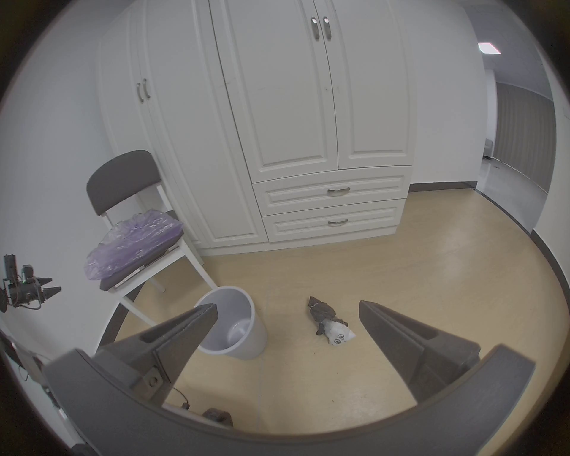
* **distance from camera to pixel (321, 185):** 68.7 cm
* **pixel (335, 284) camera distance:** 68.6 cm
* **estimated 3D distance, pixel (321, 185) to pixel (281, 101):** 39.6 cm
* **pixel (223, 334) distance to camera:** 53.1 cm
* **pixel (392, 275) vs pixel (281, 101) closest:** Pixel (281, 101)
